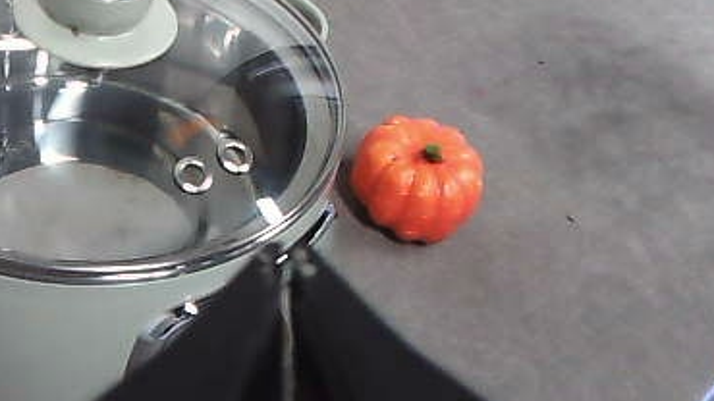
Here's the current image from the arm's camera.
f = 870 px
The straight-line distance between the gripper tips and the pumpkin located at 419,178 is 40.6 centimeters.
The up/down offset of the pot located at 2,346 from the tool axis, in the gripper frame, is 13.8 centimeters down.
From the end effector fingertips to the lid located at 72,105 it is 38.5 centimeters.
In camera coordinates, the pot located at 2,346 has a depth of 33.9 centimeters.
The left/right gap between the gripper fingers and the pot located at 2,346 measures 10.9 centimeters to the left.
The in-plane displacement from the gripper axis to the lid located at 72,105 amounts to 12.1 centimeters to the left and 10.8 centimeters down.
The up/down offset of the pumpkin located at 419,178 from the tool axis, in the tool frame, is 16.2 centimeters down.
